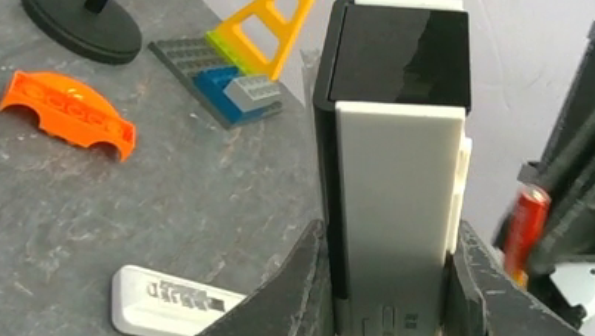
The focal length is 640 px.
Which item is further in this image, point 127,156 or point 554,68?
point 554,68

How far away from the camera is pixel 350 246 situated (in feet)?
0.380

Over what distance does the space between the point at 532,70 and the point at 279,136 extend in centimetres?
34.3

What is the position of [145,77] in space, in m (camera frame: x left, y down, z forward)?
(0.149, -0.092, 0.672)

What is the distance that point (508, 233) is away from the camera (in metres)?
0.226

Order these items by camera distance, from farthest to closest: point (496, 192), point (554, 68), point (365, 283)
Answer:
point (496, 192), point (554, 68), point (365, 283)

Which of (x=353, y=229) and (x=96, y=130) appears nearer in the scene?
(x=353, y=229)

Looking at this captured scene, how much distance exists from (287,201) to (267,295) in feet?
1.889

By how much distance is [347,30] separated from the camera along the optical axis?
10.3 centimetres

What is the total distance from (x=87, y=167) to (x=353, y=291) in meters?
0.434

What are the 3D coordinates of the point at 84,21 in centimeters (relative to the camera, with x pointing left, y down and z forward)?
(19.7, -14.0, 63.8)

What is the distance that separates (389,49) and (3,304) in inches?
14.32

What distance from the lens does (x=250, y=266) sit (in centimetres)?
56.4

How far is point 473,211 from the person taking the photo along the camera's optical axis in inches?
34.56

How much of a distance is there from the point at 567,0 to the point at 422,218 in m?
0.771

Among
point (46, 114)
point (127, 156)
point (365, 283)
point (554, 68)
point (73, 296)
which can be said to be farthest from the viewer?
point (554, 68)

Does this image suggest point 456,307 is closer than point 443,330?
Yes

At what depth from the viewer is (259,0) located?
77.3cm

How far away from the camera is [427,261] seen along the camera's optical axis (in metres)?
0.115

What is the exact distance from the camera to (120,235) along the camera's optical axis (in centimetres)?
49.5

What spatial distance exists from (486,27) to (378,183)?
0.776 metres

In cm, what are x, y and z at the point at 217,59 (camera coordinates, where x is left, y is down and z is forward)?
(9.0, -12.9, 77.3)

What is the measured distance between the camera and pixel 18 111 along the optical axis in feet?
1.703
